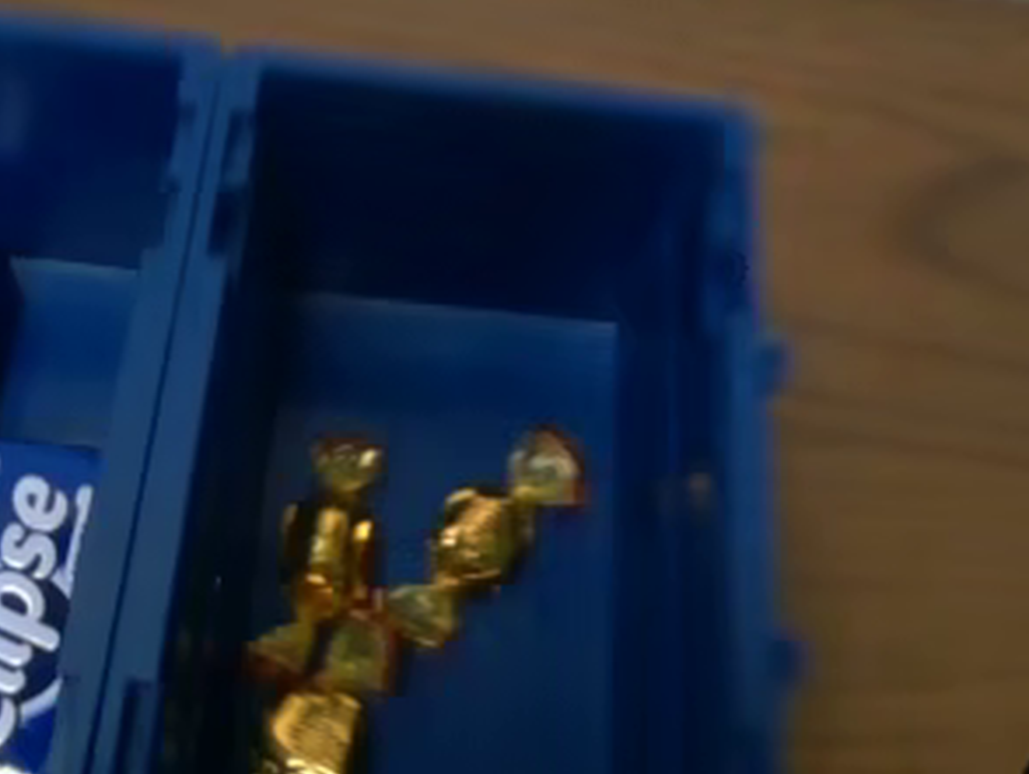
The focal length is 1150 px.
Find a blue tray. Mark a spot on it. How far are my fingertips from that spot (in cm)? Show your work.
Where the fingertips would meet: at (497, 738), depth ≈ 9.9 cm
Blue tray: at (474, 257), depth ≈ 26.2 cm
Forward = object depth - fingertip depth = 26.2 - 9.9 = 16.3 cm
Right of the fingertips ≈ -0.5 cm
Down from the fingertips ≈ -6.0 cm
Total distance = √(forward² + right² + down²) = √(16.3² + (-0.5)² + (-6.0)²) = 17.4 cm
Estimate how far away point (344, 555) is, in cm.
24.7
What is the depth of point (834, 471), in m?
0.285
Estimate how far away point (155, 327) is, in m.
0.185
